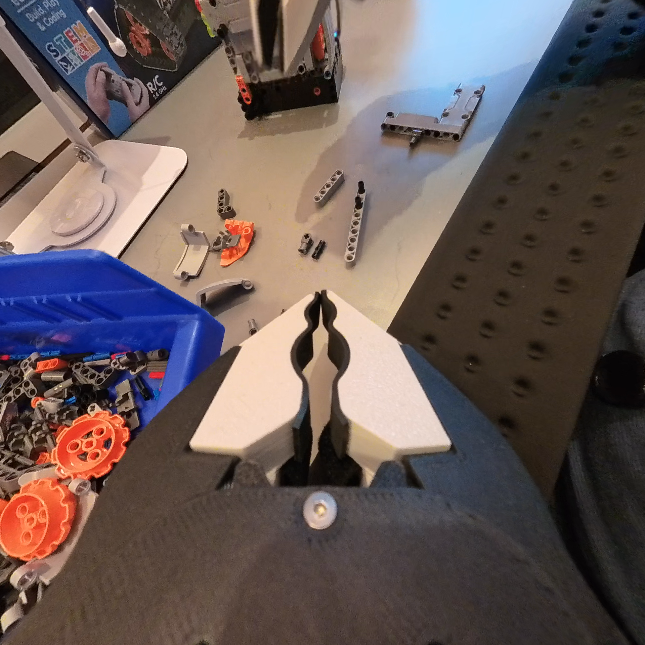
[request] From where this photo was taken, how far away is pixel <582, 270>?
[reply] 149 mm.
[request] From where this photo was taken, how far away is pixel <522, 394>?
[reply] 132 mm.
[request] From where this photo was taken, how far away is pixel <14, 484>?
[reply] 161 mm.
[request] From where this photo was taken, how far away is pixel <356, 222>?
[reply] 212 mm.
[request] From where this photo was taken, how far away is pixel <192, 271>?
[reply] 230 mm.
